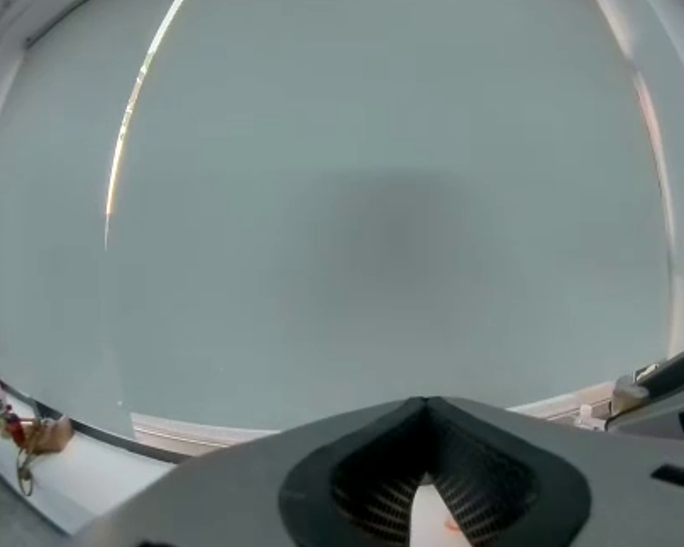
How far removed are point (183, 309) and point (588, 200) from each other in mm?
1078

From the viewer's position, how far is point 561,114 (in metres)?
0.489

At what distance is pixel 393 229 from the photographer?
1.734 feet

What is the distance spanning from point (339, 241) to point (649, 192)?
1064 millimetres

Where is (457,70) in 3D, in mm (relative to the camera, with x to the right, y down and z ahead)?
(268, -543, 516)

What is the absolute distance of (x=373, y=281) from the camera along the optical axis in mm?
531

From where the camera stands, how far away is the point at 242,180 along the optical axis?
1.823ft

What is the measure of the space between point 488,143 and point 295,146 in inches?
17.94

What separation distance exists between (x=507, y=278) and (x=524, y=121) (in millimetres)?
440

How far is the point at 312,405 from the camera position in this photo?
53.7cm

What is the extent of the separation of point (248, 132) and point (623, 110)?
3.998 ft

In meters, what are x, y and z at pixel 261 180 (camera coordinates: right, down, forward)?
(-0.179, -0.198, 0.552)

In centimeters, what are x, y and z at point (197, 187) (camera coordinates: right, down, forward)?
(-33.5, -19.0, 56.5)

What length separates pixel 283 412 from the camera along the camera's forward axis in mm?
543

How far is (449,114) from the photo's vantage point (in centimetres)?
51.9

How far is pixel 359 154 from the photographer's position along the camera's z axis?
1.754ft

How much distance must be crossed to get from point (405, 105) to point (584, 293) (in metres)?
0.694

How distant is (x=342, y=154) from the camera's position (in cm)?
53.8
